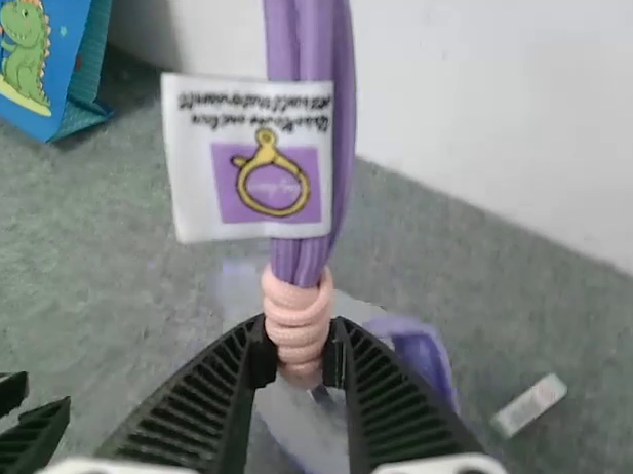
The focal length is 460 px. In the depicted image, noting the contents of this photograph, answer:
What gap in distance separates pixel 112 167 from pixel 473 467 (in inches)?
18.32

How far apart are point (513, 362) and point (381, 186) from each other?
0.202 m

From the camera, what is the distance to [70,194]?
445 millimetres

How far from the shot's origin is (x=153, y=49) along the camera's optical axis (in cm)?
55.1

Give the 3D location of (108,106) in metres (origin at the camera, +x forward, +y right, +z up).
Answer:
(0.505, -0.222, 0.140)

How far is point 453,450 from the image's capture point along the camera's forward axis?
78 mm

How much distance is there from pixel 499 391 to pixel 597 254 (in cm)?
17.0

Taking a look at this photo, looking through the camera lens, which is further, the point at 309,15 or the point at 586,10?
the point at 586,10

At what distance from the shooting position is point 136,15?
0.522m

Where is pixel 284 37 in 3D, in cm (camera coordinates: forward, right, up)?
(7.9, -0.5, 3.4)

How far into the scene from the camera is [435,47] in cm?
36.7

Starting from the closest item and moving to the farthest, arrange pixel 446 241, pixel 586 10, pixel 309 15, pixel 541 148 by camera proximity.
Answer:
1. pixel 309 15
2. pixel 586 10
3. pixel 541 148
4. pixel 446 241

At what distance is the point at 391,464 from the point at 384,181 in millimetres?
402

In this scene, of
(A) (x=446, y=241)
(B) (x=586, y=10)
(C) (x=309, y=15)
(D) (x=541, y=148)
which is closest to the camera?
(C) (x=309, y=15)

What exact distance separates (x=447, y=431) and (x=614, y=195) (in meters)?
0.366

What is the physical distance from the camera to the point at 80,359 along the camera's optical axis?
0.354 metres

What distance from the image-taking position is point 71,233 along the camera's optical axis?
42.0 cm

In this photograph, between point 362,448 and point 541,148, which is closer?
point 362,448

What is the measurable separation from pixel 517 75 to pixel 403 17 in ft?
0.323

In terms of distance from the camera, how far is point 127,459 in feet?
0.249

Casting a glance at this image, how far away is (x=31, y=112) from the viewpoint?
46.6 centimetres

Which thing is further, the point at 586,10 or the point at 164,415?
the point at 586,10

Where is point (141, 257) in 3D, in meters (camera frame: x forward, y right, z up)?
(0.406, -0.152, -0.017)
